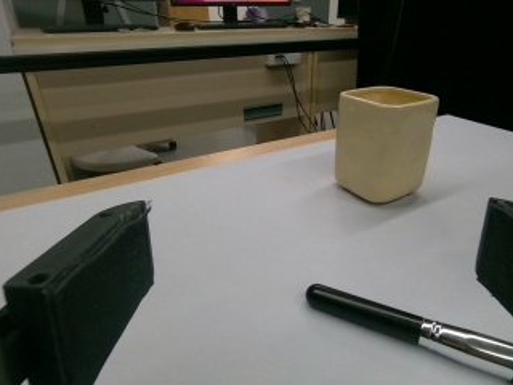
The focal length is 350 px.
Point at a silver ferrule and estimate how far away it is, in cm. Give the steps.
Location: (492, 352)
Edges: (463, 361), (474, 332)
Apparent span = √((474 - 463)² + (361 - 332)²) = 31 px
Actual span ≈ 1.8 cm
Depth = focal length · actual span / apparent span = 350 · 1.8 / 31 = 20.3 cm
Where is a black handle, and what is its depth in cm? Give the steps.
Location: (375, 316)
Edges: (307, 294), (418, 331)
Apparent span = √((418 - 307)² + (331 - 294)²) = 117 px
Actual span ≈ 7.5 cm
Depth = focal length · actual span / apparent span = 350 · 7.5 / 117 = 22.4 cm
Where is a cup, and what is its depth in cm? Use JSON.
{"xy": [387, 114], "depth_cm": 33.1}
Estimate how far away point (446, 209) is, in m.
0.38
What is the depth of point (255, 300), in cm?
25.9
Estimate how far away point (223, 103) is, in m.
1.56
